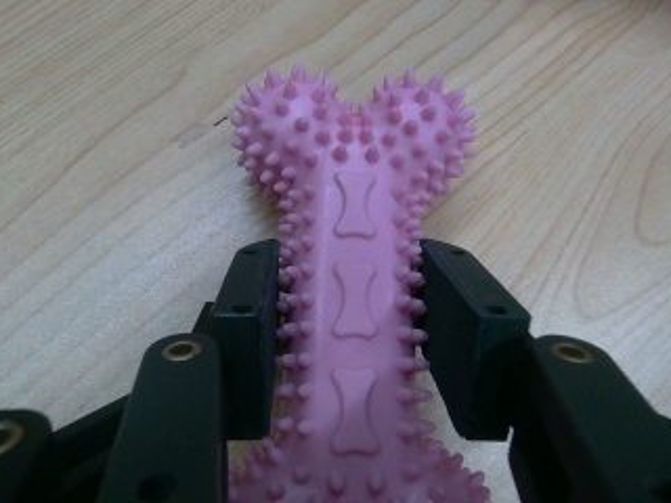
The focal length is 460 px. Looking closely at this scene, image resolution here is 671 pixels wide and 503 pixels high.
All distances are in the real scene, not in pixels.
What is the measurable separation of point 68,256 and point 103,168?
0.089 feet

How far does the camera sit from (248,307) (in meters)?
0.07

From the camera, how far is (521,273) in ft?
0.42

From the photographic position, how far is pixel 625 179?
0.456 ft

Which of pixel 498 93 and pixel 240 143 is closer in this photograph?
pixel 240 143

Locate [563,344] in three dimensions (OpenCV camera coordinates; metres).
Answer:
(0.035, 0.014, 0.072)

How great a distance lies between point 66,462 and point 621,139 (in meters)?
0.16

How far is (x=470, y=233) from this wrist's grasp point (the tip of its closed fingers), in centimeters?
4.1

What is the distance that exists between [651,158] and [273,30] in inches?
4.81

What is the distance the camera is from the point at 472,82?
0.14 metres

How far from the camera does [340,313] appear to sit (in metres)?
0.08

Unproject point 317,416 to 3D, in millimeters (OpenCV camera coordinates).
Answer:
(-3, 26, 72)

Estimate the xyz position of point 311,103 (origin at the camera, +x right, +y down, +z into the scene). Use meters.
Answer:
(-0.005, -0.029, 0.088)

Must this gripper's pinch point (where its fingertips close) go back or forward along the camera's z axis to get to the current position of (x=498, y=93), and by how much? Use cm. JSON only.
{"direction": "forward", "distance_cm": 3.1}

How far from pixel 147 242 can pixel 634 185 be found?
0.461 ft

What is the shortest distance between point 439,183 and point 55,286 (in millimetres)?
100

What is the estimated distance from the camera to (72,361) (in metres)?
0.11

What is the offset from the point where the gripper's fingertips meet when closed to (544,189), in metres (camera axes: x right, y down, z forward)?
(0.058, -0.025, 0.022)

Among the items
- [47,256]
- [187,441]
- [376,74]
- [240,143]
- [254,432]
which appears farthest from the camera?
[376,74]

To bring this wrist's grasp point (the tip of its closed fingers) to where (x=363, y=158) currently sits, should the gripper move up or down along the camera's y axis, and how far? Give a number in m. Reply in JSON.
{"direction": "up", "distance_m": 0.025}

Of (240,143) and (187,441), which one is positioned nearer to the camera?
(187,441)

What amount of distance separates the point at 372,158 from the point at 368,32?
3.24 inches

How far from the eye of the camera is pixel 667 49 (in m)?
0.15

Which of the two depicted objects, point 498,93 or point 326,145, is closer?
point 326,145

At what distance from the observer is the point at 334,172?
8.5 cm

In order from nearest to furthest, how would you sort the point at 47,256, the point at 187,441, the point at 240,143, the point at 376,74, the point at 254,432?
the point at 187,441
the point at 254,432
the point at 240,143
the point at 47,256
the point at 376,74

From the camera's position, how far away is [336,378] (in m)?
0.07
